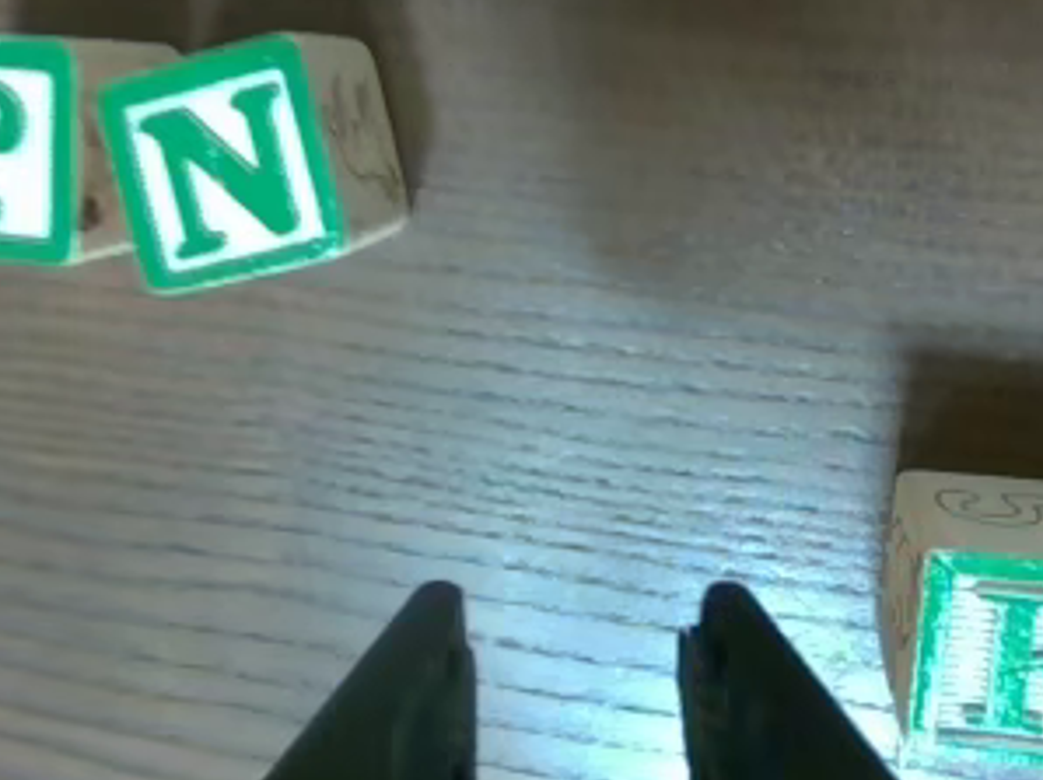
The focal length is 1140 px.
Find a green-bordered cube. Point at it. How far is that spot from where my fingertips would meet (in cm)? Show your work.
Where the fingertips would meet: at (557, 649), depth ≈ 9.5 cm
Green-bordered cube: at (1023, 582), depth ≈ 14.0 cm
Ahead = object depth - fingertip depth = 14.0 - 9.5 = 4.5 cm
Right of the fingertips ≈ 5.7 cm
Down from the fingertips ≈ 0.8 cm
Straight-line distance = sqrt(ahead^2 + right^2 + down^2) = sqrt(4.5^2 + 5.7^2 + 0.8^2) = 7.3 cm
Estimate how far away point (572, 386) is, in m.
0.176
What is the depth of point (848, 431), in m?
0.171
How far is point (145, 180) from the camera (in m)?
0.149
